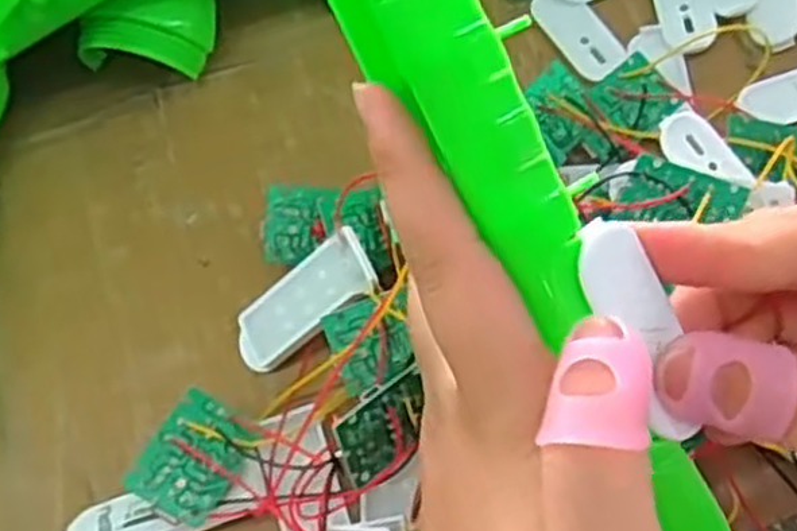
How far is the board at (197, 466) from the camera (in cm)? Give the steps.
Opposite edges: (229, 410), (157, 512)
Real size ~ 3.6 cm
Size in the image = sqrt((229 - 157)**2 + (512 - 410)**2) = 125 px
Focal length ~ 970 px
Depth = focal length * real size / size in the image = 970 * 3.6 / 125 = 27.9 cm
